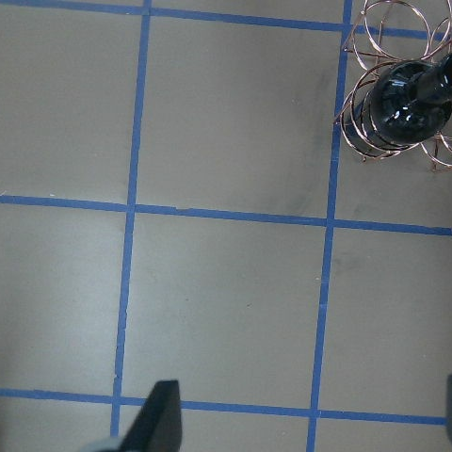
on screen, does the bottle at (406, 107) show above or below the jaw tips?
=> above
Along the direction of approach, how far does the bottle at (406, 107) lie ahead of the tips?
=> 20.7 centimeters
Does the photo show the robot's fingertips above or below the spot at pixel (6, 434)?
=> above
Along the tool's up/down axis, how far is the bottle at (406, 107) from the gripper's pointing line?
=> 13.6 centimeters up
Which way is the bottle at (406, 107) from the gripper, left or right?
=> right
